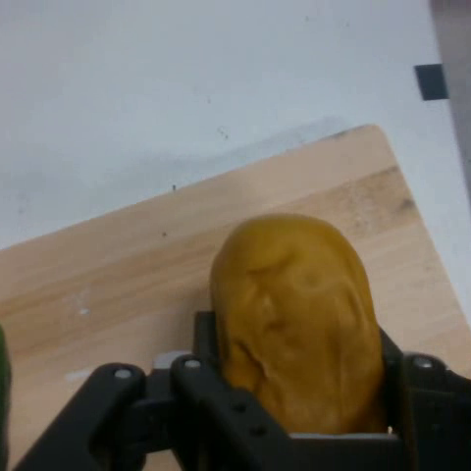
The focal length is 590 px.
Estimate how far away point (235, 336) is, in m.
0.15
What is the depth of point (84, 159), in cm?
26.5
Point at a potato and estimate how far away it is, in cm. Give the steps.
Pixel: (296, 319)
Endpoints: (217, 335), (375, 317)
Apparent size = sqrt((375 - 217)^2 + (335 - 317)^2) = 159 px
Real size ≈ 4.1 cm
Distance = focal length * real size / apparent size = 590 * 4.1 / 159 = 15.2 cm
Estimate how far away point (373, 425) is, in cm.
14.5
